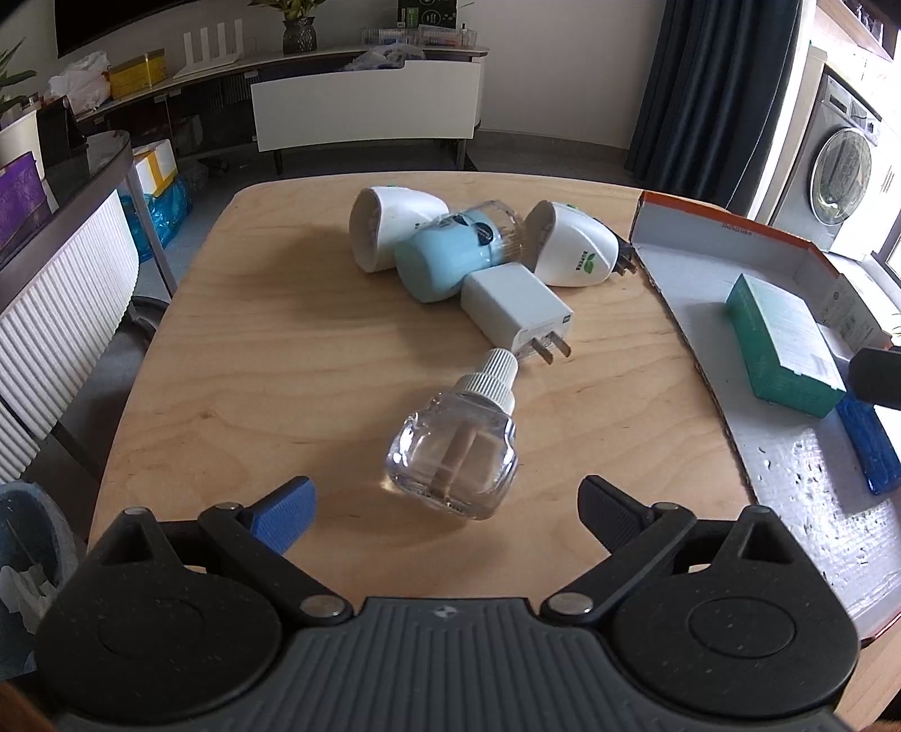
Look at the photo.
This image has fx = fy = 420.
Quick one: is the white charger at 516,307 under 4 centimetres wide? -> No.
What is the depth value of the green bandage carton at 783,344 in centimeters? A rough figure will do. Leave out the unit. -> 20
Which one is closer up, the white cap at 488,383 or the light blue vaporizer at 445,259? -> white cap
Compute the depth of the wooden table at 254,366 in camera coordinates. Measure in centimeters. A rough figure will do. Leave out the unit. -> 20
